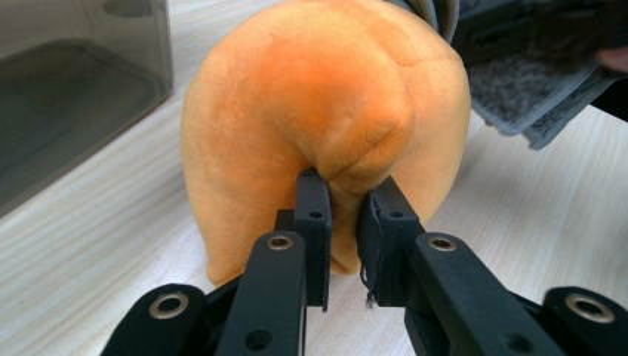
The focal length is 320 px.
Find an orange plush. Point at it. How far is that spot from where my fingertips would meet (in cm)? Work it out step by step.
Where the fingertips would meet: pixel (343, 196), depth ≈ 11.2 cm
Orange plush: pixel (319, 111), depth ≈ 8.9 cm
Forward = object depth - fingertip depth = 8.9 - 11.2 = -2.3 cm
Right of the fingertips ≈ -0.9 cm
Down from the fingertips ≈ -2.5 cm
Straight-line distance = sqrt(forward^2 + right^2 + down^2) = sqrt((-2.3)^2 + (-0.9)^2 + (-2.5)^2) = 3.5 cm
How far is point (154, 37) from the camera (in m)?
0.196
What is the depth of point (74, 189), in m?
0.179
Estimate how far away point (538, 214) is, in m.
0.220
